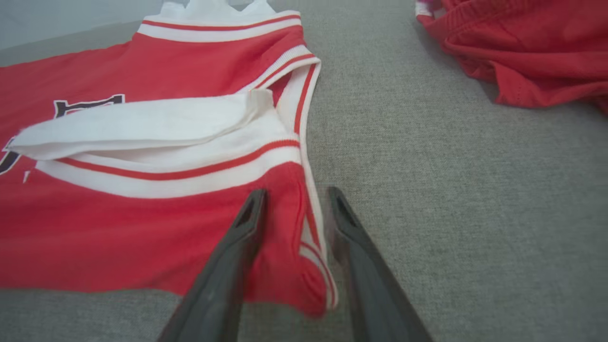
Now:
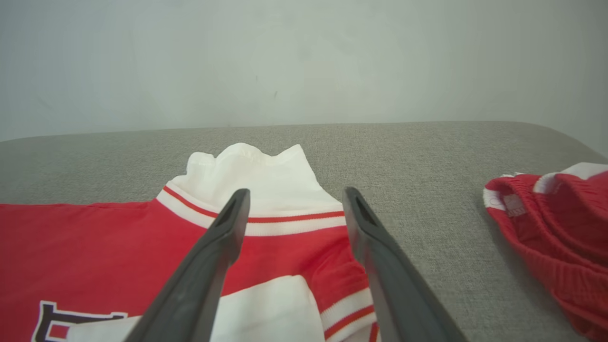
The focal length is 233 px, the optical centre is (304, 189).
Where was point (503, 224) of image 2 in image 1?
[425, 21]
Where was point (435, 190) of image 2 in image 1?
[380, 17]
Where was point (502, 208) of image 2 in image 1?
[429, 14]
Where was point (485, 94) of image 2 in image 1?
out of view
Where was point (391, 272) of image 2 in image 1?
on the gripper
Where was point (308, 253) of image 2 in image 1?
[263, 45]
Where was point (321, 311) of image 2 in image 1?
[269, 68]
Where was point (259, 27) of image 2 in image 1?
out of view
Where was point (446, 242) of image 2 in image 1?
[379, 41]
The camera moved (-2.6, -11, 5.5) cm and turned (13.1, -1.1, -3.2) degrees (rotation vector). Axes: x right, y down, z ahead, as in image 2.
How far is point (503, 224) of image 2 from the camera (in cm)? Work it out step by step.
Match in image 1: (425, 21)
Lens distortion: small
Corrected for the turn = (425, 21) rotated by (-13.1, 1.1, 3.2) degrees = (423, 96)
Shift in y = 96 - 224 = -128 px
Pixels from centre = 96 - 189 = -93 px
Depth = (focal length * move down - pixels from centre * move ahead) / shift = (233 * (-11) - (-93) * 5.5) / (-128) = (-2563 - (-511.5)) / (-128) = -2051.5 / (-128) = 16.0 cm
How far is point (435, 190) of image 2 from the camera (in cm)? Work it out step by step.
Match in image 1: (380, 17)
Lens distortion: small
Corrected for the turn = (380, 17) rotated by (-13.1, 1.1, 3.2) degrees = (382, 92)
Shift in y = 92 - 190 = -98 px
Pixels from centre = 92 - 189 = -97 px
Depth = (focal length * move down - pixels from centre * move ahead) / shift = (233 * (-11) - (-97) * 5.5) / (-98) = (-2563 - (-533.5)) / (-98) = -2029.5 / (-98) = 20.7 cm
